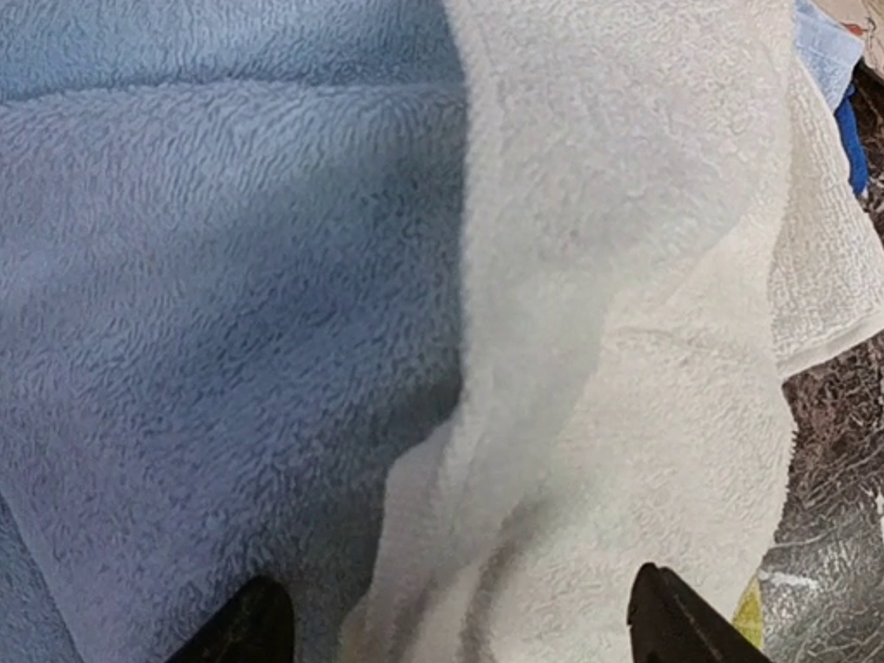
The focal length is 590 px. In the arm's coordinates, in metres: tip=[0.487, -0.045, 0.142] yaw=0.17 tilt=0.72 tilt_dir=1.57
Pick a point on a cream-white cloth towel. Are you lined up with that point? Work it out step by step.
Cream-white cloth towel: at (630, 414)
Where the gripper would land if it went straight down: (413, 531)
Gap right in the image ≈ 0.038 m
Gap up in the image ≈ 0.034 m
Image right, in the arm's axes = (cos(yaw), sin(yaw)) = (cos(0.17), sin(0.17)) = (0.986, 0.169)
Image up, in the arm's axes = (-sin(yaw), cos(yaw)) = (-0.169, 0.986)
Move = gap right × image right + gap up × image up = 0.038 × (0.986, 0.169) + 0.034 × (-0.169, 0.986) = (0.032, 0.040) m
Goal = tip + move = (0.487, -0.045) + (0.032, 0.040) = (0.519, -0.005) m
Length of the move = √(0.032² + 0.040²) = 0.051 m
Lined up (within 0.02 m)? 0.051 ≥ 0.02, so no
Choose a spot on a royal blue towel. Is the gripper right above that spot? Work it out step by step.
Royal blue towel: at (189, 134)
Where the gripper would land if it went straight down: (413, 531)
Gap right in the image ≈ -0.046 m
Gap up in the image ≈ 0.075 m
Image right, in the arm's axes = (cos(yaw), sin(yaw)) = (cos(0.17), sin(0.17)) = (0.986, 0.169)
Image up, in the arm's axes = (-sin(yaw), cos(yaw)) = (-0.169, 0.986)
Move = gap right × image right + gap up × image up = -0.046 × (0.986, 0.169) + 0.075 × (-0.169, 0.986) = (-0.058, 0.066) m
Goal = tip + move = (0.487, -0.045) + (-0.058, 0.066) = (0.429, 0.021) m
Length of the move = √((-0.058)² + 0.066²) = 0.088 m
Lined up (within 0.02 m)? 0.088 ≥ 0.02, so no
